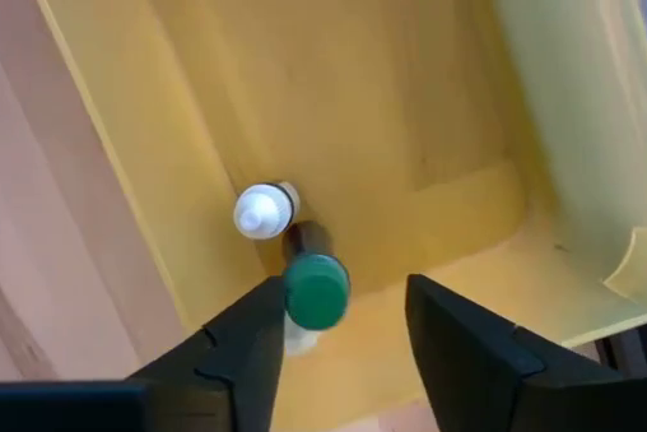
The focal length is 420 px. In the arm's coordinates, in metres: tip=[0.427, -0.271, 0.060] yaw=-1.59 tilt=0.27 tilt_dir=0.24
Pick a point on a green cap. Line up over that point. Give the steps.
Green cap: pixel (317, 292)
Where the gripper would land: (354, 300)
Error right in the picture ≈ -0.009 m
Error up in the picture ≈ 0.002 m
Picture right, in the arm's axes = (cos(yaw), sin(yaw)) = (cos(-1.59), sin(-1.59)) = (-0.019, -1.000)
Picture up, in the arm's axes = (-sin(yaw), cos(yaw)) = (1.000, -0.019)
Move = error right × picture right + error up × picture up = -0.009 × (-0.019, -1.000) + 0.002 × (1.000, -0.019) = (0.002, 0.009) m
New position = tip + move = (0.427, -0.271) + (0.002, 0.009) = (0.429, -0.262) m
Distance to move = √(0.002² + 0.009²) = 0.009 m
Lined up already (within 0.02 m)? 0.009 < 0.02, so yes
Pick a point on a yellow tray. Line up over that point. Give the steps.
Yellow tray: pixel (572, 140)
Where the gripper would land: (354, 300)
Error right in the picture ≈ 0.069 m
Error up in the picture ≈ 0.044 m
Picture right, in the arm's axes = (cos(yaw), sin(yaw)) = (cos(-1.59), sin(-1.59)) = (-0.019, -1.000)
Picture up, in the arm's axes = (-sin(yaw), cos(yaw)) = (1.000, -0.019)
Move = error right × picture right + error up × picture up = 0.069 × (-0.019, -1.000) + 0.044 × (1.000, -0.019) = (0.043, -0.070) m
New position = tip + move = (0.427, -0.271) + (0.043, -0.070) = (0.470, -0.341) m
Distance to move = √(0.043² + (-0.070)²) = 0.082 m
Lined up already (within 0.02 m)? 0.082 ≥ 0.02, so no
